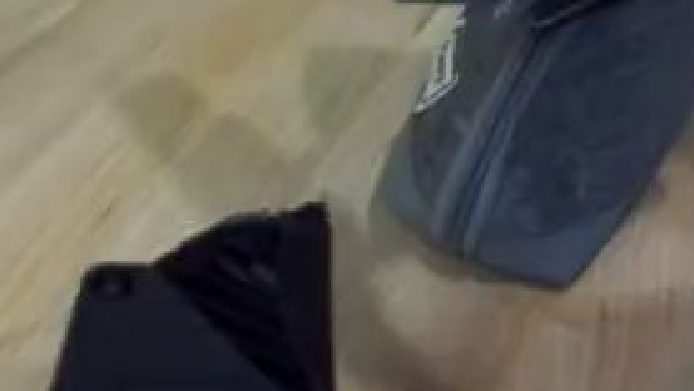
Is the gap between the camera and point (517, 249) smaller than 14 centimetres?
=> no
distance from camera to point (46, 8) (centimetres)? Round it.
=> 39 centimetres or so.
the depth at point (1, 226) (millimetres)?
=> 310 millimetres from the camera.
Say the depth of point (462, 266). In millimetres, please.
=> 320 millimetres.
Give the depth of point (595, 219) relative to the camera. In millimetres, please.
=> I'd say 310 millimetres.
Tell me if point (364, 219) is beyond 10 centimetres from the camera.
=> yes
